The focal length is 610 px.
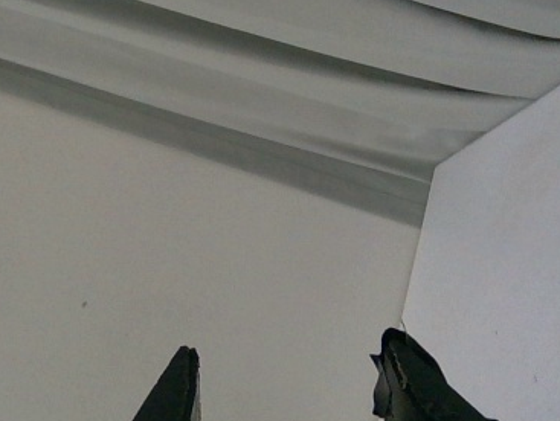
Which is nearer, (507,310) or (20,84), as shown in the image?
(507,310)

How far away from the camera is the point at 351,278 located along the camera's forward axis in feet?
2.889

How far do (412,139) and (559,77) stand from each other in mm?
227

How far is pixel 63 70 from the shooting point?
30.66 inches

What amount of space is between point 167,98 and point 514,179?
1.448 ft

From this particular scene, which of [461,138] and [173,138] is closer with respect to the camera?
[461,138]

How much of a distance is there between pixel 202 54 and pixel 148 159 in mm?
236

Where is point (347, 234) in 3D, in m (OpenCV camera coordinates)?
(0.095, 0.034, 0.889)

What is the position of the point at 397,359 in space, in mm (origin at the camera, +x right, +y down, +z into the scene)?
(17, 22, 92)

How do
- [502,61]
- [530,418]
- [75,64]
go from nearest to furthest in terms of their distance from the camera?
[530,418]
[502,61]
[75,64]

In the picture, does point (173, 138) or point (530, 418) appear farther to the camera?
point (173, 138)

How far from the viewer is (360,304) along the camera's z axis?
34.53 inches

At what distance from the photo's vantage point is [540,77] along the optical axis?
62.5 cm

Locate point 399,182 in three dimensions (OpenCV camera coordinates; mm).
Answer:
(173, -41, 916)

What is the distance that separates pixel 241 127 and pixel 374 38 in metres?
0.318

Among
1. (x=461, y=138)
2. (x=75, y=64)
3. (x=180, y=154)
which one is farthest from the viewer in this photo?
(x=180, y=154)

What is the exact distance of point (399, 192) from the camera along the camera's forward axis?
0.914 m

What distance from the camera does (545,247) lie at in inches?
23.09

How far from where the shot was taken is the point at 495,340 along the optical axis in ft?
2.047

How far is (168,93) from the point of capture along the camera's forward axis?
0.795m

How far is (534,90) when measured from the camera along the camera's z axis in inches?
25.69

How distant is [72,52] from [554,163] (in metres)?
0.542

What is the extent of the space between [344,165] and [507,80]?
1.004ft
